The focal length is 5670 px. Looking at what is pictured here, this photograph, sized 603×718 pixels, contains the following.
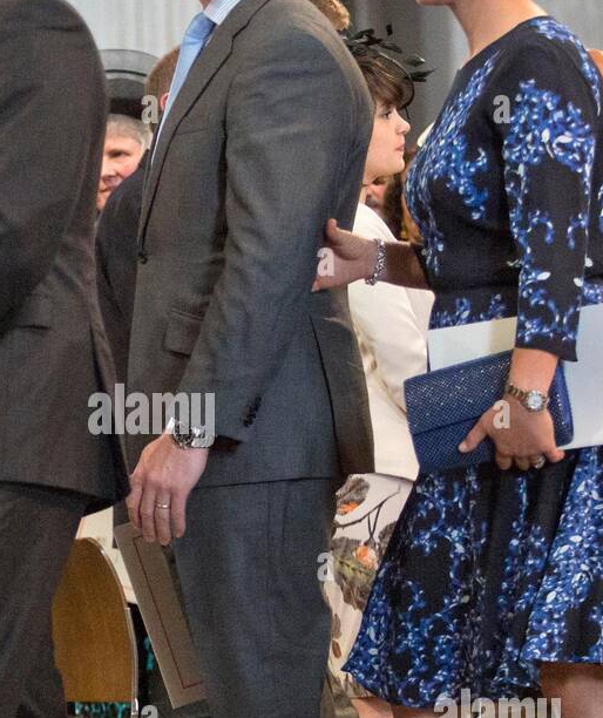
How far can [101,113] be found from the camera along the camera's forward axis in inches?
300

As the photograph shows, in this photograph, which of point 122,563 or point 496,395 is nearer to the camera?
point 496,395

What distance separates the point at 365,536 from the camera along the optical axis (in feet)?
36.5

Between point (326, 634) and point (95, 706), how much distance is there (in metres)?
4.86

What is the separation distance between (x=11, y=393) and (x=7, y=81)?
41 cm

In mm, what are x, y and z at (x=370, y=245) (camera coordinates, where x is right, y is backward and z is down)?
(101, -8362, -167)

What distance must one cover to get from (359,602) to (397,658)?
2.75 meters

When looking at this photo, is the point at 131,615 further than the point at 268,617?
Yes

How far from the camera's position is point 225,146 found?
8.43 metres

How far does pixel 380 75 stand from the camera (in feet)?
37.6

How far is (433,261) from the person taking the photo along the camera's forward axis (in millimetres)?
8497

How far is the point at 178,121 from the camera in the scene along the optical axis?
866 cm

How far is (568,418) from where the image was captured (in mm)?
8138

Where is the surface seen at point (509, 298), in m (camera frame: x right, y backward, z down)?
(0.30, -8.30, -0.09)

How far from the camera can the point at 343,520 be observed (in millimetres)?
11010

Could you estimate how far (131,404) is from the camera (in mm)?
8333

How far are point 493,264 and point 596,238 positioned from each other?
156mm

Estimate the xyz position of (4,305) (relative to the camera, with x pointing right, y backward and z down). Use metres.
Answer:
(-0.38, -7.33, -0.07)

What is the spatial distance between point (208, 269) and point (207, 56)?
36 cm

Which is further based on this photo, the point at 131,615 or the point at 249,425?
the point at 131,615

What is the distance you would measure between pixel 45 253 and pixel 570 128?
109 cm
